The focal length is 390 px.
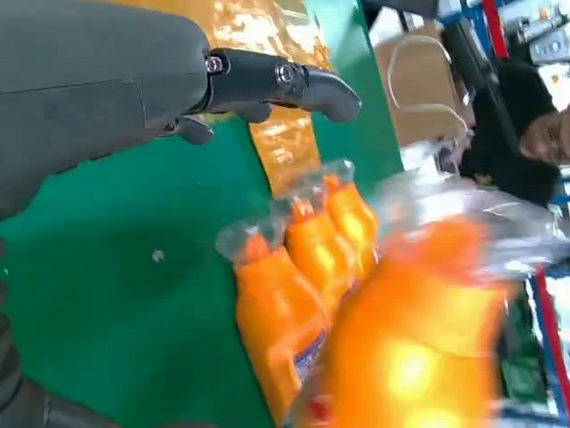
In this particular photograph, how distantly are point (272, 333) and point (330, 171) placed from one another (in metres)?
0.208

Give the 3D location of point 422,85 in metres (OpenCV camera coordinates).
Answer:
(0.252, -0.237, 0.721)

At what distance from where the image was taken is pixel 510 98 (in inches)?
43.63

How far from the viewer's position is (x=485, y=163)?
1146 mm

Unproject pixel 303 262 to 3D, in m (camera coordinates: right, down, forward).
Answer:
(0.017, 0.048, 0.381)

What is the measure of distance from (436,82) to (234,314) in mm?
585

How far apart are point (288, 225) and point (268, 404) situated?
0.168 m

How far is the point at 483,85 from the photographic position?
0.702 meters

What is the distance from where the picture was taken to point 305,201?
39.5 cm

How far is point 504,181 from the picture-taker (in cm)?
113.9

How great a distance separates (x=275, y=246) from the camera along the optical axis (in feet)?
1.087

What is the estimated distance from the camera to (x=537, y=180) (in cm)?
109.6

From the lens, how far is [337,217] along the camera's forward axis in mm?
430

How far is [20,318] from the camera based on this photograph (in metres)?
0.209

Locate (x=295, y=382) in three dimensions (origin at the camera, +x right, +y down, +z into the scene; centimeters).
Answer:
(0.8, 14.2, 32.2)
